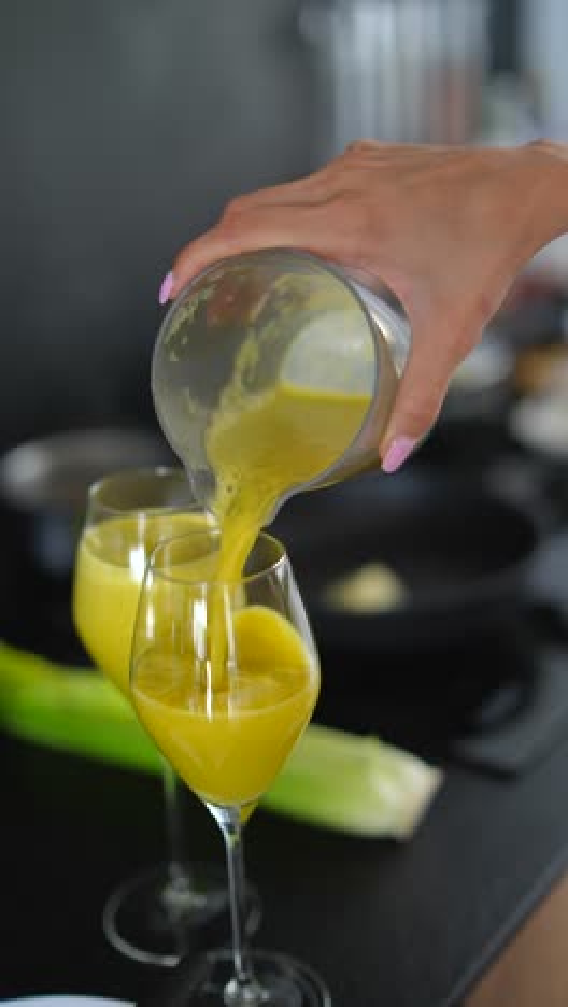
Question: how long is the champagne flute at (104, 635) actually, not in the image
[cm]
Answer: 21.0 centimetres

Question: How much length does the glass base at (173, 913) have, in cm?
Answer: 6.7 centimetres

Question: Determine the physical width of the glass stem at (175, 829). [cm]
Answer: 0.7 centimetres

